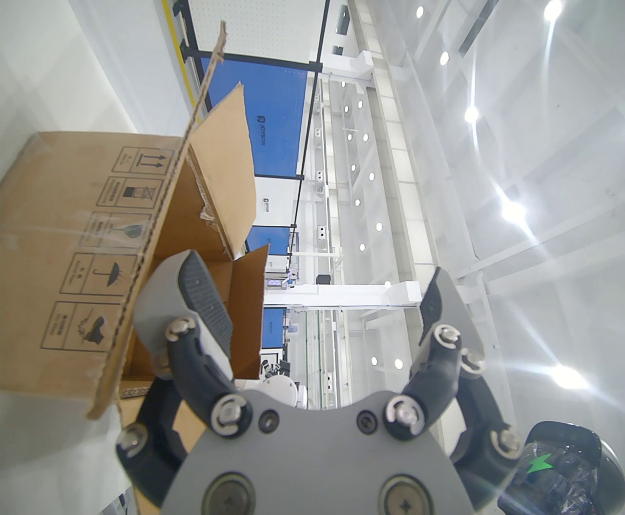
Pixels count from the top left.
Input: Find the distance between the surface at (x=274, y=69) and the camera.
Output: It's about 193.1 centimeters away.
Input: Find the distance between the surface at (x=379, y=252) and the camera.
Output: It's about 594.8 centimeters away.
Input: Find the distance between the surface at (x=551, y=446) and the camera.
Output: It's about 38.9 centimeters away.
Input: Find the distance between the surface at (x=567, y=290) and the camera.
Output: It's about 289.4 centimeters away.
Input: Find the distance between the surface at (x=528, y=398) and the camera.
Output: It's about 334.3 centimeters away.
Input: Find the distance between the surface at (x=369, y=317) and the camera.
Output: It's about 647.0 centimeters away.
